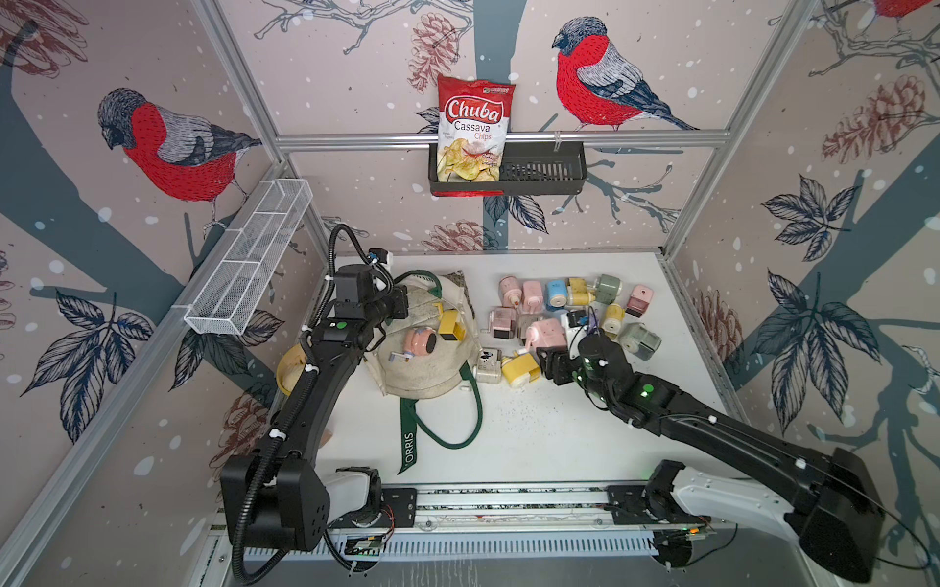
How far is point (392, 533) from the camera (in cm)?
71.7
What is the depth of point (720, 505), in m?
0.56
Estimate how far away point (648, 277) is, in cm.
118.2
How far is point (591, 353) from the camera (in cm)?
58.5
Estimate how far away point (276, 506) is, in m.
0.39
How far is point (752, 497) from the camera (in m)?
0.52
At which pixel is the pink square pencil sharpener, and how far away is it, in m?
(640, 298), 1.024 m
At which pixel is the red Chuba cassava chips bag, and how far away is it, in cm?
(471, 148), 87.8 cm
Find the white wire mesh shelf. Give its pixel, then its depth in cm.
(261, 237), 84.1 cm
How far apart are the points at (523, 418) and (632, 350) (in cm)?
35.4
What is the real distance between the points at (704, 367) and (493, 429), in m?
0.60
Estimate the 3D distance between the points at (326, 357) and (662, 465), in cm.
64.9
